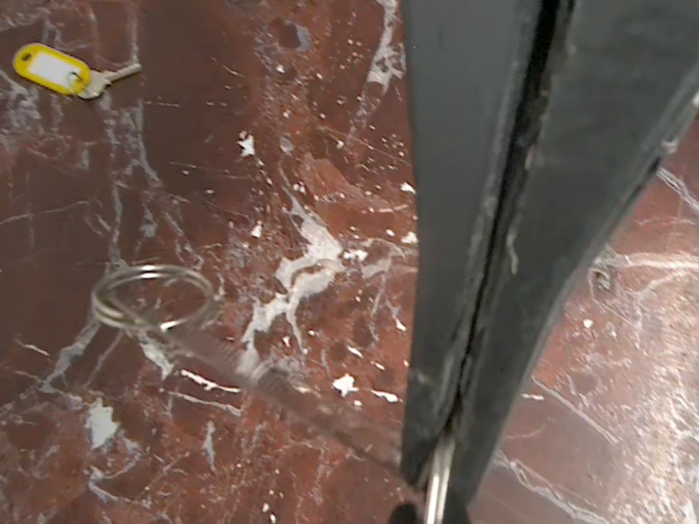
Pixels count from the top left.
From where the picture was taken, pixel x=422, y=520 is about nine centimetres away.
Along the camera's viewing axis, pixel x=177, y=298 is thirty-eight centimetres out.
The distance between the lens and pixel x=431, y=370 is nine centimetres.
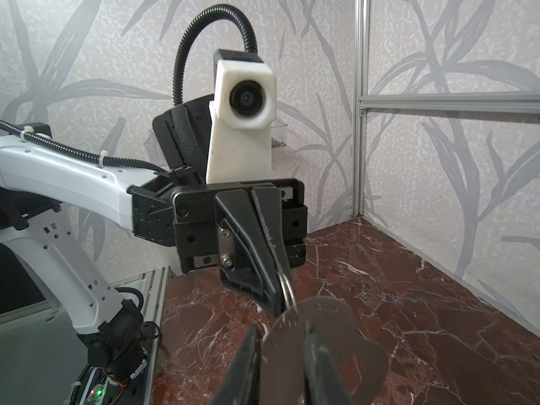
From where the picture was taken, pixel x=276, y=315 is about ten centimetres away.
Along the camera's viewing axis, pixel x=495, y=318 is forty-five centimetres out.
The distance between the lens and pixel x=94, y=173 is twenty-six centimetres.
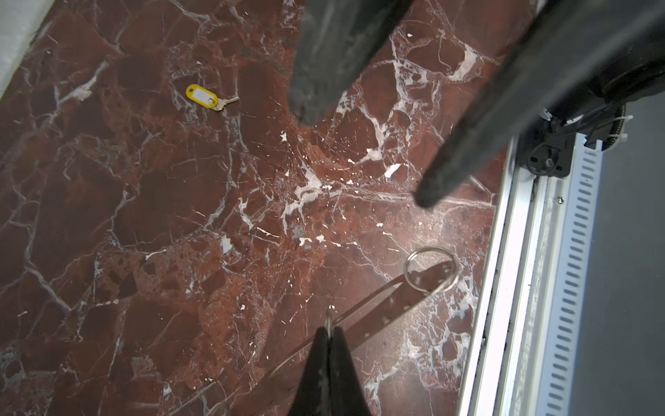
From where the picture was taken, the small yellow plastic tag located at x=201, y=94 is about thirty-three centimetres away.
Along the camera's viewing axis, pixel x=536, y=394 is twenty-nine centimetres out.
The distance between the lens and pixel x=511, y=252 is thirty-two centimetres.
